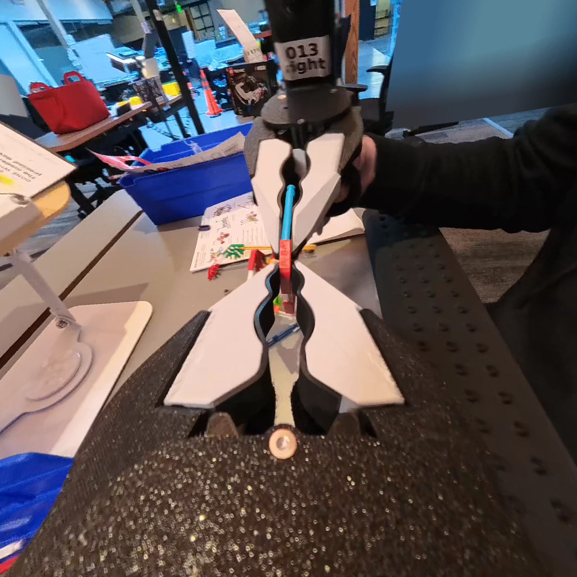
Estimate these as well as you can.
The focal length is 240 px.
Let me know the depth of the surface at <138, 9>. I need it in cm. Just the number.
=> 471.8
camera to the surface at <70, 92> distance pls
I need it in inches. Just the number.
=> 72.5
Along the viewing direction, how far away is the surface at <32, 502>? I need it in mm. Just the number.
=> 169
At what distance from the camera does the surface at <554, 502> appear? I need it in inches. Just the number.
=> 5.8
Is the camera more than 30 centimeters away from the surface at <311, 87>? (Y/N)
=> N
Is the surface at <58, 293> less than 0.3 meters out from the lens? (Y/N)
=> N
